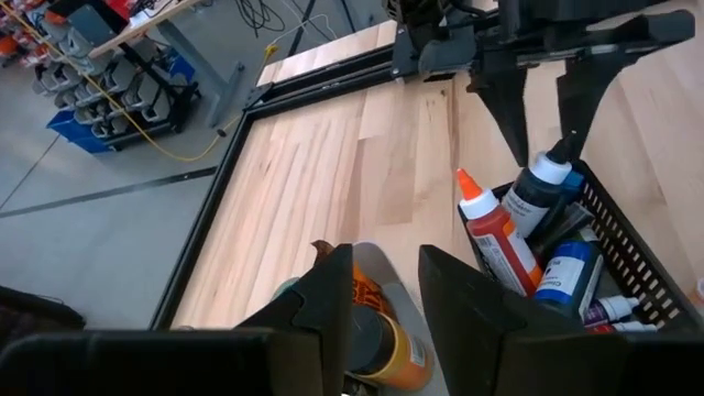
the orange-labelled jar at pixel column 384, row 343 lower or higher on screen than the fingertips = lower
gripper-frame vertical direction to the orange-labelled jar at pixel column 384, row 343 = down
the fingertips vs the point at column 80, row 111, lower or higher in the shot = lower
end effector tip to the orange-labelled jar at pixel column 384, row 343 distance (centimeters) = 15.1
